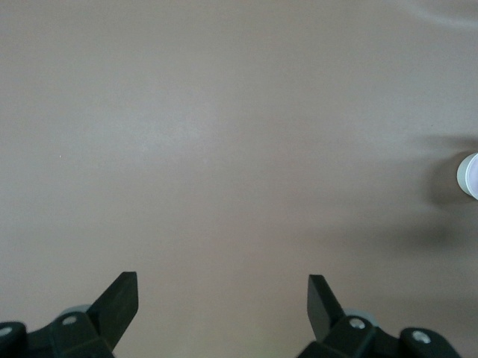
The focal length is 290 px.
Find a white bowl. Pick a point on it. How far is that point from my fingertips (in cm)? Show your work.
Where the fingertips would meet: at (223, 291), depth ~ 16.4 cm
White bowl: at (467, 175), depth ~ 61.7 cm
Ahead = object depth - fingertip depth = 61.7 - 16.4 = 45.3 cm
Right of the fingertips ~ 49.6 cm
Down from the fingertips ~ -7.6 cm
Straight-line distance = sqrt(ahead**2 + right**2 + down**2) = sqrt(45.3**2 + 49.6**2 + (-7.6)**2) = 67.6 cm
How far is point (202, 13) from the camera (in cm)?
64.4
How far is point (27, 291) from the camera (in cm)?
71.2
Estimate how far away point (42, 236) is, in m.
0.700
